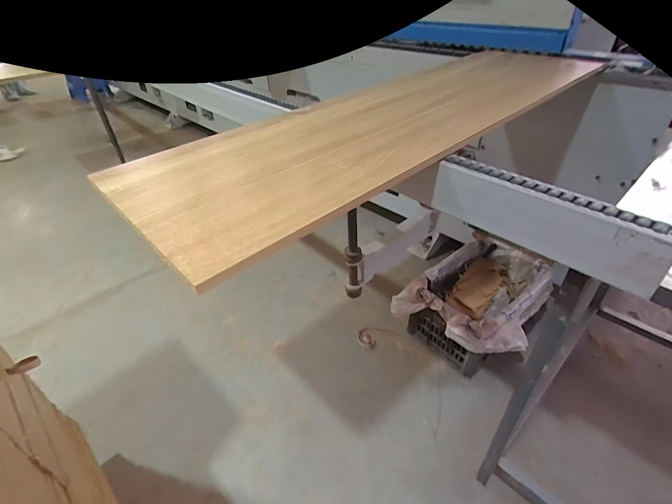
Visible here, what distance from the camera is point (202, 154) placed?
60.5 centimetres

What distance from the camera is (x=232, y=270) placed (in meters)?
0.392

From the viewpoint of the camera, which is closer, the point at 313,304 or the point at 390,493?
the point at 390,493

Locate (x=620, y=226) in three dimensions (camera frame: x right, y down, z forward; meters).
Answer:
(0.332, -0.030, 0.425)

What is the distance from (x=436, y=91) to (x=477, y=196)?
0.414 m

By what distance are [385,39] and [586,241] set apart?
1.218m

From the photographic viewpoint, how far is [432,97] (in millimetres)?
826

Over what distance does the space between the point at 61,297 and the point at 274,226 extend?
1.670m

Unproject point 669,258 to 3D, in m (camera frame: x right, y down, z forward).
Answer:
(0.377, 0.007, 0.411)

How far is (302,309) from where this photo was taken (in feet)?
4.920

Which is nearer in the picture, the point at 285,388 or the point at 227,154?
the point at 227,154

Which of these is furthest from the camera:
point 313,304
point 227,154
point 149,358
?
point 313,304

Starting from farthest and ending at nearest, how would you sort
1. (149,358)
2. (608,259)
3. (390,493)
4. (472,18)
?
(149,358), (472,18), (390,493), (608,259)

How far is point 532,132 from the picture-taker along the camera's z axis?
1.129 meters

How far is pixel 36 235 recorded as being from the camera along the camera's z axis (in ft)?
6.181

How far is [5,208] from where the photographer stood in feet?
6.814

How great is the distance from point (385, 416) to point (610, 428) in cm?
69.1

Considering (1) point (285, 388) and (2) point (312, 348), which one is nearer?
(1) point (285, 388)

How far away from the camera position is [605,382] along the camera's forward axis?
1.133 m

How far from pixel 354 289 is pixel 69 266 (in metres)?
1.517

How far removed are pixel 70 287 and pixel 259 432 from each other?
1183 millimetres

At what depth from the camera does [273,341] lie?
1.391 m

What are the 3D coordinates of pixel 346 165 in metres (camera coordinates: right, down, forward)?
(0.016, -0.133, 0.561)
